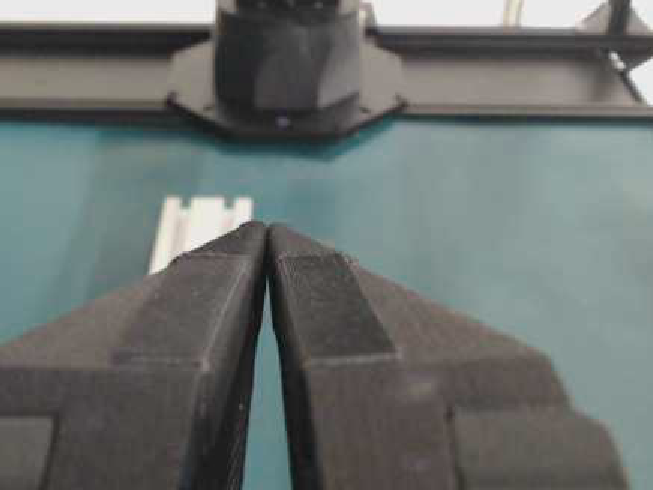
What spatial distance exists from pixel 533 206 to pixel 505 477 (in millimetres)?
649

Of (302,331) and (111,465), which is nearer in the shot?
(111,465)

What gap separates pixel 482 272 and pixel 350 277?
0.523m

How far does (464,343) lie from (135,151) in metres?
0.688

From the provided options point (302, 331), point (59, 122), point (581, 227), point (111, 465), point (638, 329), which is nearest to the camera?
point (111, 465)

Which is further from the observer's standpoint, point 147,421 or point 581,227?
point 581,227

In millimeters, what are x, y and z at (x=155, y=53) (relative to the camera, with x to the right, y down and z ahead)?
(-171, -191, 941)

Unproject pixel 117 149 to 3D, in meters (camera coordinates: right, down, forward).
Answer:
(-0.169, -0.077, 0.766)

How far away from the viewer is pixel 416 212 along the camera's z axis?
0.701 metres

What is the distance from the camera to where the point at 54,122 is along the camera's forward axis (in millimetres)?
799

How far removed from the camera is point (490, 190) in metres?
0.730

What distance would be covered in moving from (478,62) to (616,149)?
205 millimetres

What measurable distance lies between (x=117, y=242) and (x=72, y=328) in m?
0.560

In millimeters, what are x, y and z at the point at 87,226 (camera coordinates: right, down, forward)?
(-168, -13, 670)

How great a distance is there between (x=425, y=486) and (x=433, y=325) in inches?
0.86

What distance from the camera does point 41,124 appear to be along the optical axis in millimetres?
796

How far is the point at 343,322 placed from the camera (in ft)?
0.361

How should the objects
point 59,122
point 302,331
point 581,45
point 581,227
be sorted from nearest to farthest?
point 302,331 < point 581,227 < point 59,122 < point 581,45

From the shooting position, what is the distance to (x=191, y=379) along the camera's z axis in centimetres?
9.5

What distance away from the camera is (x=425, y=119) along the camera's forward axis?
82.9cm

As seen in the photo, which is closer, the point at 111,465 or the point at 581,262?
the point at 111,465

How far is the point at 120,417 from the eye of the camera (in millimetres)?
90

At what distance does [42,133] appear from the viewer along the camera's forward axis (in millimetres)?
785
